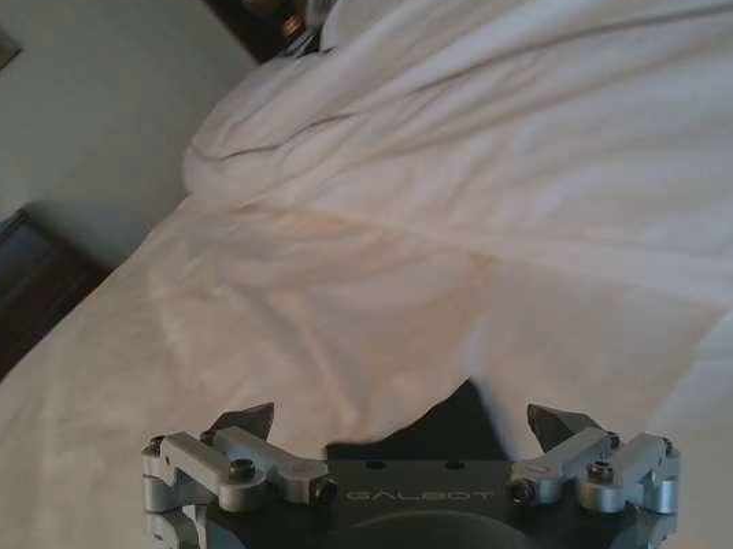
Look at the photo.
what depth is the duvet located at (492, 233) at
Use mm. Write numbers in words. Four hundred thirty-four millimetres
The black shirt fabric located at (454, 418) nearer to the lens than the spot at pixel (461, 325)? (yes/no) Yes
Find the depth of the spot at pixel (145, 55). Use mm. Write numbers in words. Three thousand one hundred seventy-two millimetres
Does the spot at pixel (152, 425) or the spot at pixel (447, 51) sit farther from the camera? The spot at pixel (152, 425)
